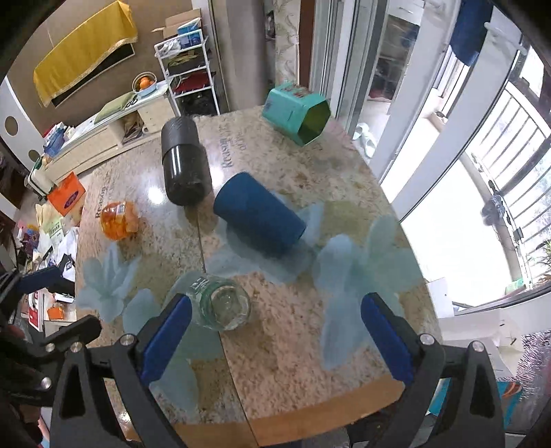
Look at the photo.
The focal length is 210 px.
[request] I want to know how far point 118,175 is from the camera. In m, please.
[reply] Approx. 0.381 m.
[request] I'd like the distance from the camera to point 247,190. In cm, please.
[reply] Approx. 26.4 cm.
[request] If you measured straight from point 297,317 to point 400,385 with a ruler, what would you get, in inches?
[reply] Approx. 7.9 in.
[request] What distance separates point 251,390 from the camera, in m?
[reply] Approx. 0.227 m.
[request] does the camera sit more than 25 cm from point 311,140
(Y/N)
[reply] Y.
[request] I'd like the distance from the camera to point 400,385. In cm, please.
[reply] Approx. 21.5 cm.
